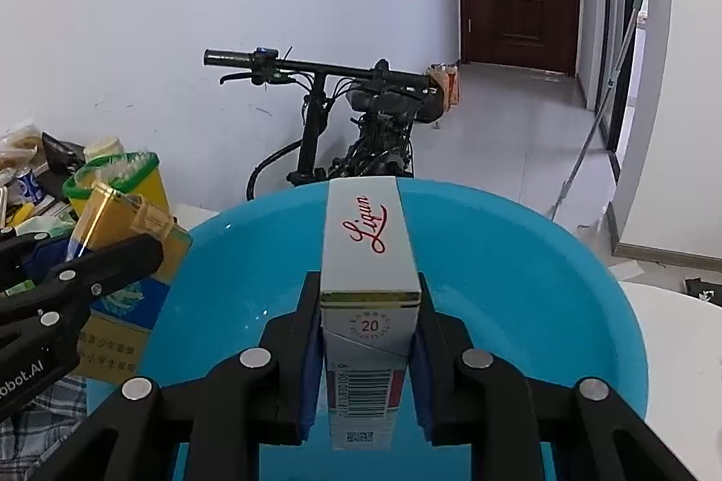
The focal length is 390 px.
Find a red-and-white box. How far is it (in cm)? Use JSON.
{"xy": [369, 299], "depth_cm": 8.5}
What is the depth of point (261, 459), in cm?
21.9
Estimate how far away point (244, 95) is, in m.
1.158
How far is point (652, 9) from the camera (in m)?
1.026
